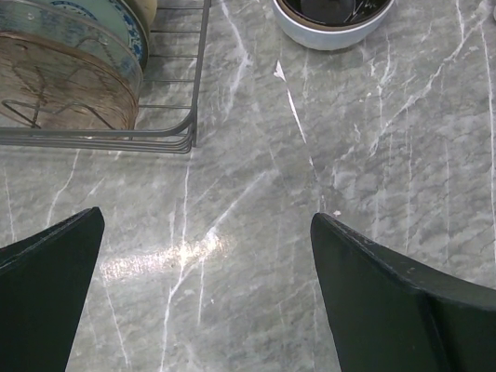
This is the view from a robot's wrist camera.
[request] How far is the cream bowl @ (317, 39) beyond where the jaws currently end, along the gripper axis, in m? Roughly is fine. Tell me briefly.
[reply] Estimated 0.24 m.
[request] Which side would I find the cream bowl @ (317, 39) on relative to my fingers, left or right? Tell me briefly.
[reply] Looks like right.
